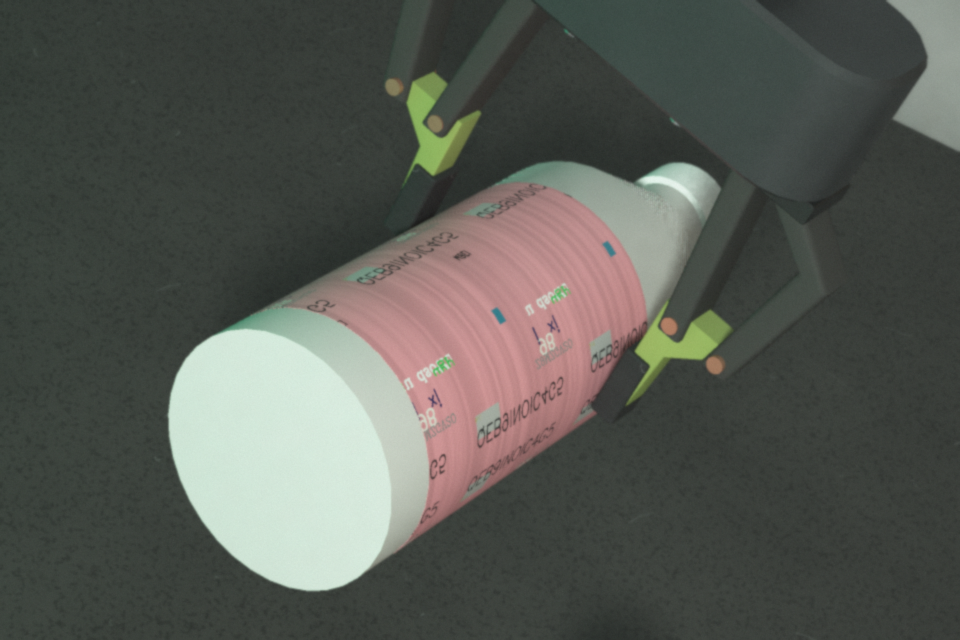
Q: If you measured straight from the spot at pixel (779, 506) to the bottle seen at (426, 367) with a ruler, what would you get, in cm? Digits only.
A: 28.9
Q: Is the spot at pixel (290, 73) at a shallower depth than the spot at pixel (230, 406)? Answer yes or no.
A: no
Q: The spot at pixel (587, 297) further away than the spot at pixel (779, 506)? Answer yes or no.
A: no
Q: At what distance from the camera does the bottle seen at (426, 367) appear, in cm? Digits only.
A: 63.5
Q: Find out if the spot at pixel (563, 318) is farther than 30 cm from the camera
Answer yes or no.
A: yes
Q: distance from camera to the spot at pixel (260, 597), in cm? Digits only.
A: 79.1
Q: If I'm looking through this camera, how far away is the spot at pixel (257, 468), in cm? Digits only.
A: 64.2
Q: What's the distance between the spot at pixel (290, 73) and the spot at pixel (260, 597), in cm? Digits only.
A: 24.8
